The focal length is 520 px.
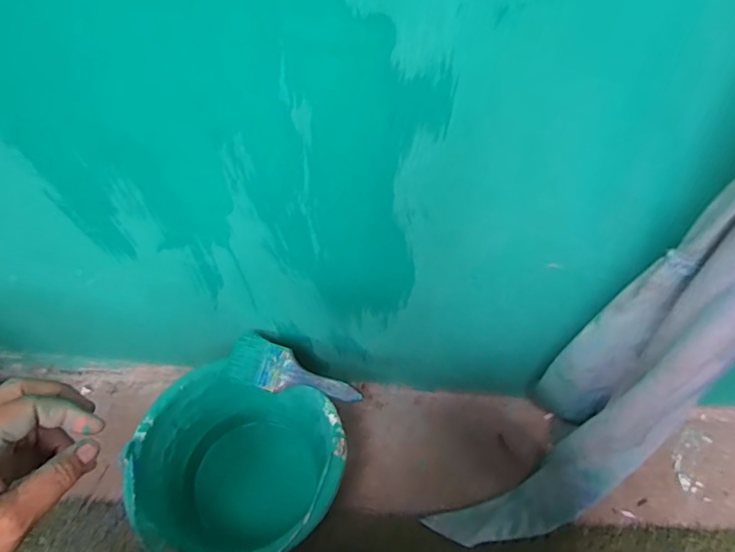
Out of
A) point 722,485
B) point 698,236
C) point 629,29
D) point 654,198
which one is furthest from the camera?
point 722,485

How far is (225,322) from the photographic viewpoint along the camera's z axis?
679mm

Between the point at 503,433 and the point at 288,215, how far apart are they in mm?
489

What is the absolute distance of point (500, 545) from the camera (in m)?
0.675

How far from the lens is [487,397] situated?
796mm

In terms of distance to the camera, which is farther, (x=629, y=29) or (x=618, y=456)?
(x=618, y=456)

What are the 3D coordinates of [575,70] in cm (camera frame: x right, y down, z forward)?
(14.0, -13.9, 35.0)

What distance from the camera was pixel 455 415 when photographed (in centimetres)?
78.0

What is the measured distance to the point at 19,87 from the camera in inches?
17.38

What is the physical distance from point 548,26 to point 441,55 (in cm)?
6.8

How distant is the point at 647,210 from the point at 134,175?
45.2cm

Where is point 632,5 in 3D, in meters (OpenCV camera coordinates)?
(0.160, -0.164, 0.314)

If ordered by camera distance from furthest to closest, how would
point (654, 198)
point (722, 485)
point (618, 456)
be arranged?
1. point (722, 485)
2. point (618, 456)
3. point (654, 198)

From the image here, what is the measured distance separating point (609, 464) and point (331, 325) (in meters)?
0.359

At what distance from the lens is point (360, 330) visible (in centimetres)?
66.6

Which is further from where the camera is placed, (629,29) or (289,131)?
(289,131)

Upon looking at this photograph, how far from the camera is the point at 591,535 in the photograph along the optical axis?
686 mm

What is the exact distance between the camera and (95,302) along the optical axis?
0.689 meters

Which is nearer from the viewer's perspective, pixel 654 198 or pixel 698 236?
pixel 698 236

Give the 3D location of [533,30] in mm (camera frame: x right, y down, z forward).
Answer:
(106, -156, 331)

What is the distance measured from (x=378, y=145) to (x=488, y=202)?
0.116 meters

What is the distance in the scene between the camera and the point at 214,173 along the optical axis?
45.7 centimetres

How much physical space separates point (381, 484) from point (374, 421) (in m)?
0.091
